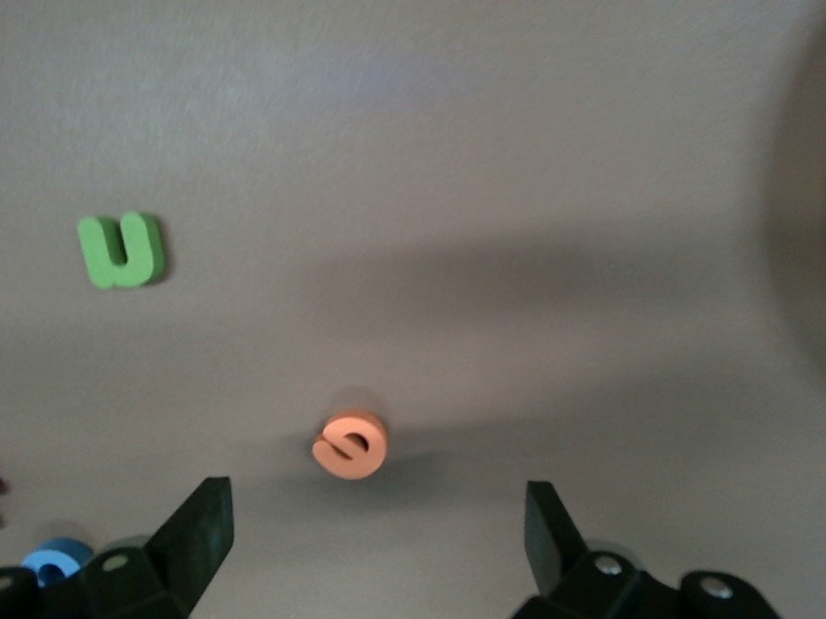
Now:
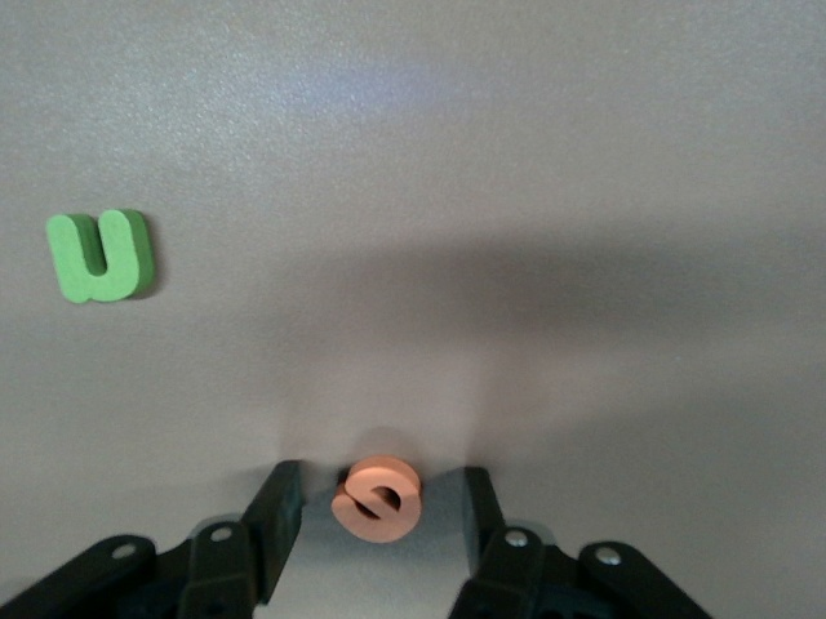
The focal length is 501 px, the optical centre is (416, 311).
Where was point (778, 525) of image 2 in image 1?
[670, 458]
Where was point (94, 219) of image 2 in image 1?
[116, 222]
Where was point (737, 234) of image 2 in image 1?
[628, 227]
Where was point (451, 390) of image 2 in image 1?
[407, 354]
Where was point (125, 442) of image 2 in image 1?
[143, 403]
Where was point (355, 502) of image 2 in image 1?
[332, 446]
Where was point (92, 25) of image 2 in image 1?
[112, 65]
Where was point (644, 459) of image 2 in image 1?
[563, 408]
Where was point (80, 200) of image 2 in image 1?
[103, 204]
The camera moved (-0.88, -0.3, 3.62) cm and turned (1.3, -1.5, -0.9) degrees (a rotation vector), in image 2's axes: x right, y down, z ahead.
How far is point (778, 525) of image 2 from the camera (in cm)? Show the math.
Same point in image 1: (670, 458)
Lens distortion: small
Without the rotation = (670, 458) rotated by (-1.3, 1.5, 0.9) degrees = (686, 477)
Parallax in x = 686 − 778 = -92 px
Pixels from centre = 686 − 416 = 270 px
Depth = (focal length × move right − pixels from centre × move ahead) ÷ parallax = (501 × (-0.88) − 270 × 3.62) ÷ (-92) = (-440.88 − 977.4) ÷ (-92) = -1418.28 ÷ (-92) = 15.4 cm
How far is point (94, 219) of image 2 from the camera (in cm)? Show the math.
Same point in image 1: (116, 222)
Lens distortion: small
Without the rotation = (116, 222) rotated by (-1.3, 1.5, 0.9) degrees = (136, 230)
Parallax in x = 136 − 94 = 42 px
Pixels from centre = 136 − 416 = -280 px
Depth = (focal length × move right − pixels from centre × move ahead) ÷ parallax = (501 × (-0.88) − (-280) × 3.62) ÷ 42 = (-440.88 − (-1013.6)) ÷ 42 = 572.72 ÷ 42 = 13.6 cm
